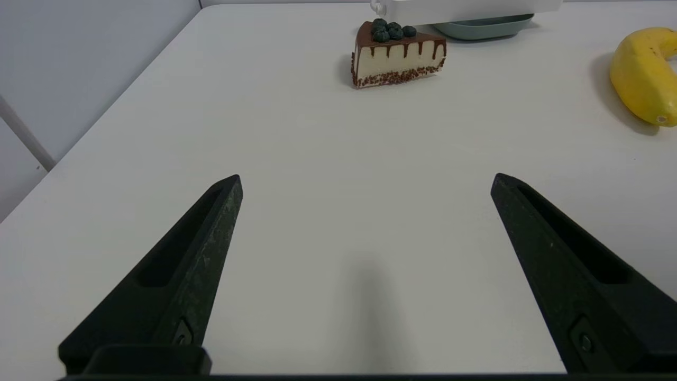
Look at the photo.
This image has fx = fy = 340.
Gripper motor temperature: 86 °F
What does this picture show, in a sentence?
It shows a robot gripper's view of a white surface with a slice of cake, a banana and a grey-blue dish partly covered by a white object.
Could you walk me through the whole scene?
Two dark gripper fingers reach in from the bottom corners over a mostly empty white surface. Toward the back there is a slice of cake with a chocolate top and dark berries, next to a grey-blue dish and a white object that are partly cut off. A yellow banana lies at the right edge.
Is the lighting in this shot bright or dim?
Fairly bright and even
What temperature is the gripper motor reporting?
86 °F
What's the z-distance of the cake slice at 399,61 from the camera in millimetres? Tell me briefly.
Close to 340 mm.
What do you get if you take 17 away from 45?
28
